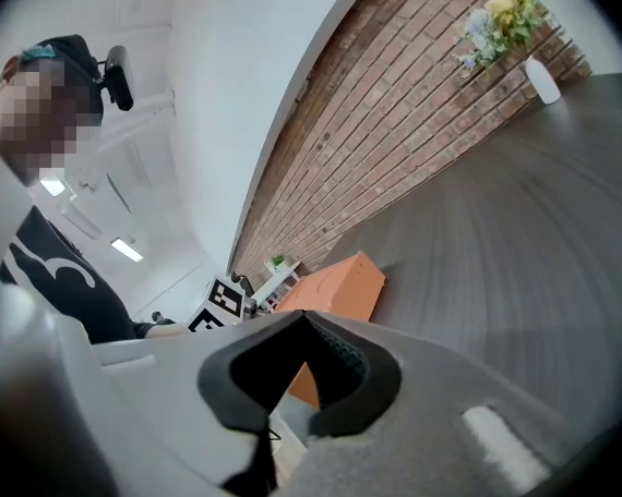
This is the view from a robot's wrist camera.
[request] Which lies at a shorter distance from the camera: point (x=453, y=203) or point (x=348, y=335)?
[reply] Point (x=348, y=335).
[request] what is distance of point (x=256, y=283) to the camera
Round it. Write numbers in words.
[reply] Two hundred ninety-nine centimetres.
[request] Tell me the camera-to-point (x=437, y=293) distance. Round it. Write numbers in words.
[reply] Nineteen centimetres.
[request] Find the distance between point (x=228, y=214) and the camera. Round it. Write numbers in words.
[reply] One hundred fifty-two centimetres.
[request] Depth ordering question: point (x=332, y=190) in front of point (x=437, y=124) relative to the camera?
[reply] No.
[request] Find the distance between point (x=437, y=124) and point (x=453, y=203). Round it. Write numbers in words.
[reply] Thirty-five centimetres.
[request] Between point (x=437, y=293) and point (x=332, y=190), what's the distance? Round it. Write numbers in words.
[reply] Seventy-four centimetres.
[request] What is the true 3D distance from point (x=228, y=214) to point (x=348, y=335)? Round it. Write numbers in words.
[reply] One hundred seventy-two centimetres.
